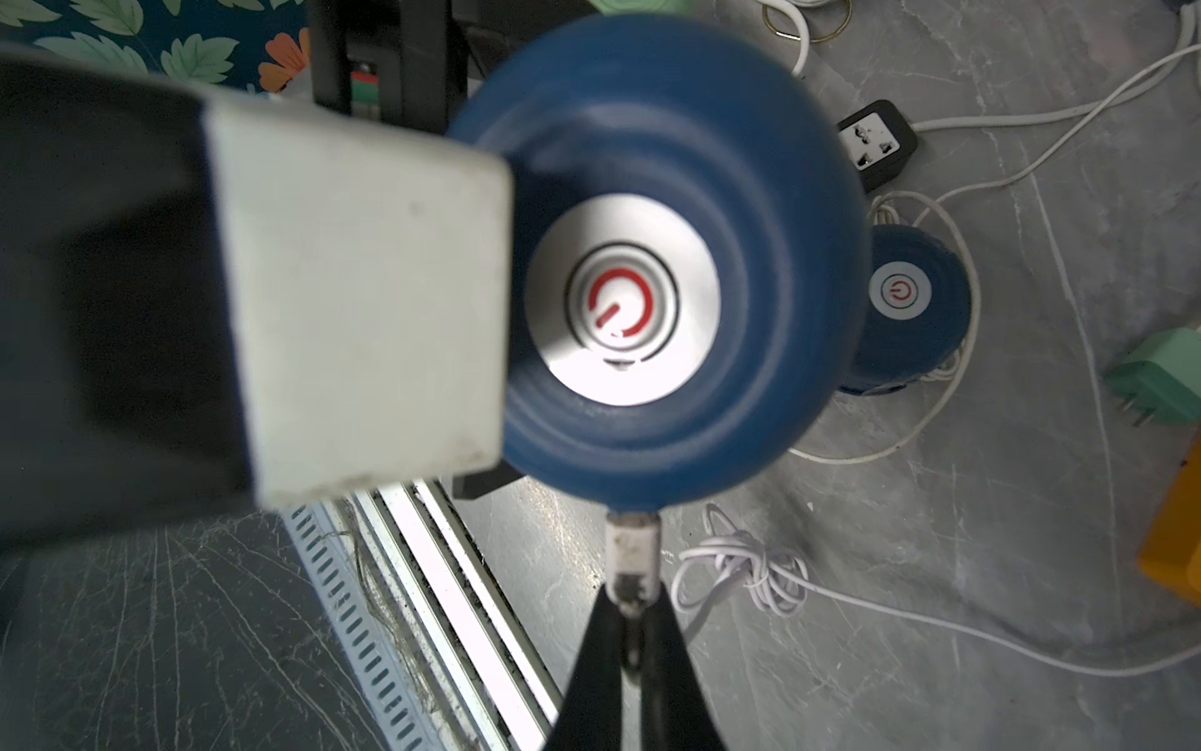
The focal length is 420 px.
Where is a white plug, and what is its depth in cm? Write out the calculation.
Pixel: (632, 546)
Opposite edges: (605, 563), (660, 565)
Span in pixels = √((660 − 605)² + (565 − 563)²) = 55 px
True span ≈ 1.1 cm
Distance = focal length × true span / span in pixels = 420 × 1.1 / 55 = 8.4 cm
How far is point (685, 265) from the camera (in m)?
0.069
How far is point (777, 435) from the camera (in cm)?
7.3
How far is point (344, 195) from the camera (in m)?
0.039
